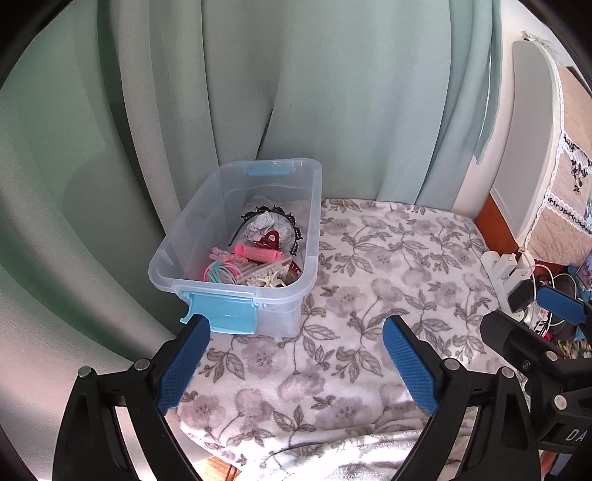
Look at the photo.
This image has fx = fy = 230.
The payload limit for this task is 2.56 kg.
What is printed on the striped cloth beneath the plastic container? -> The cloth is not striped; it is floral.
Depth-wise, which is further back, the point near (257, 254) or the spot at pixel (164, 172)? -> the point near (257, 254)
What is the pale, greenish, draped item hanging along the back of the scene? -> A curtain.
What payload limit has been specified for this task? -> The specified payload limit is 2.56 kg.
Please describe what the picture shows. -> A robotic gripper with blue pads faces an open translucent plastic bin holding small items, set on a floral-patterned cloth in front of pale green curtains.
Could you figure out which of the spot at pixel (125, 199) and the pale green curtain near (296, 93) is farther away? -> the pale green curtain near (296, 93)
